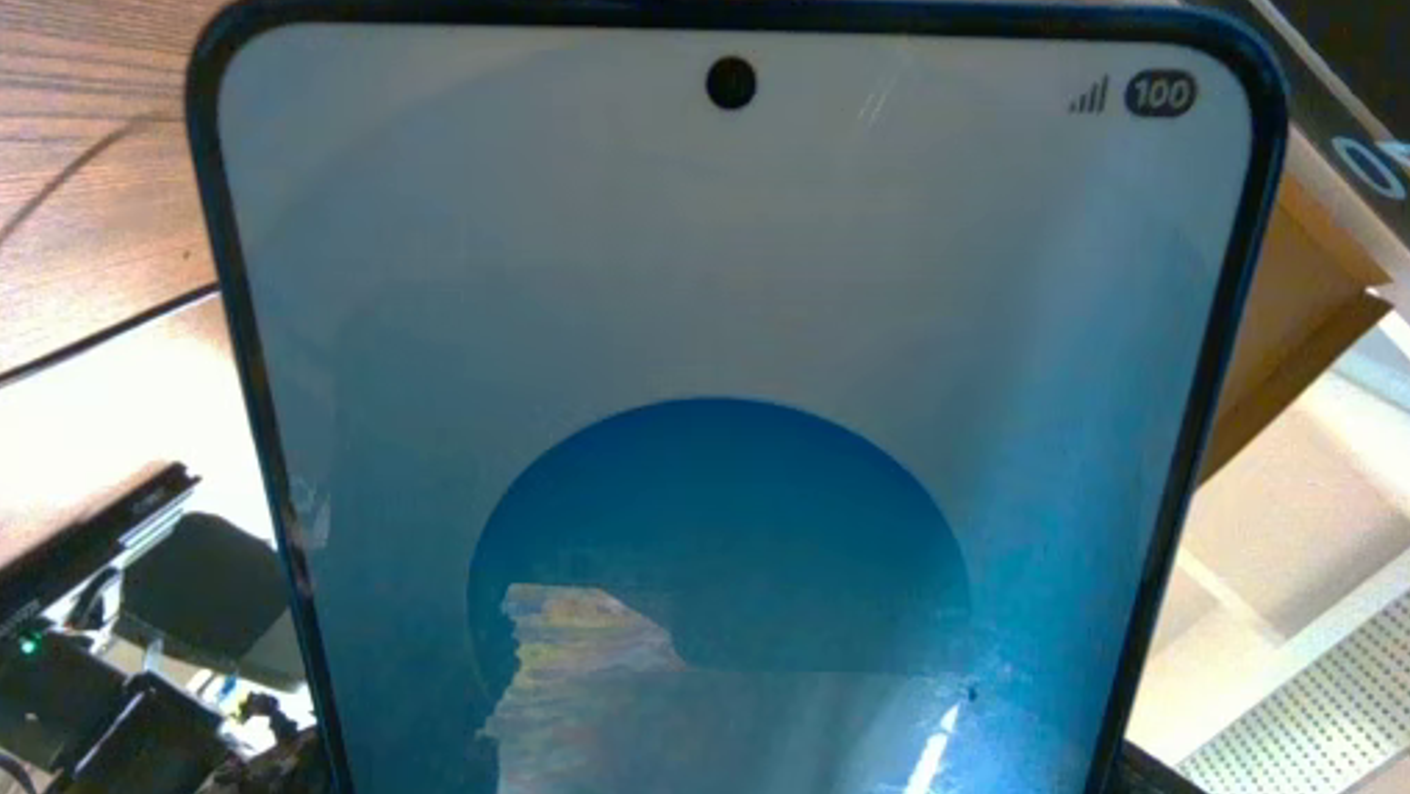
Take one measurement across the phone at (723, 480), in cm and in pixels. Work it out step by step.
True span ≈ 7.7 cm
Opposite edges: (264, 470), (1188, 491)
Apparent span = √((1188 - 264)² + (491 - 470)²) = 924 px
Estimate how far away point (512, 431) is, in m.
0.073
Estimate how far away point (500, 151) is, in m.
0.064
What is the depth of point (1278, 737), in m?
2.784
